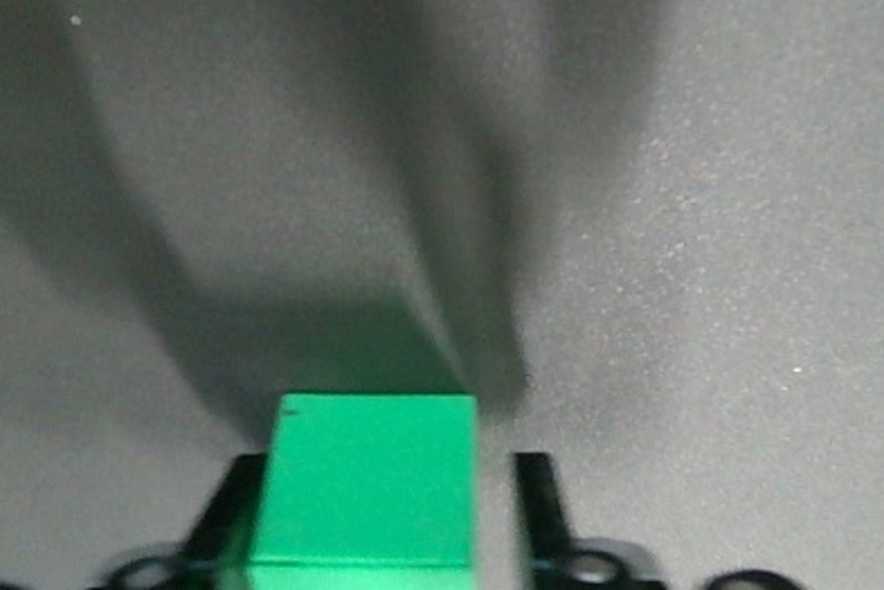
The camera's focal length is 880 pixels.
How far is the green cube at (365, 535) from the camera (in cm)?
13.3
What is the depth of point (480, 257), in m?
0.138
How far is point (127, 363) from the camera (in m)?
0.152
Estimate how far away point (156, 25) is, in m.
0.115
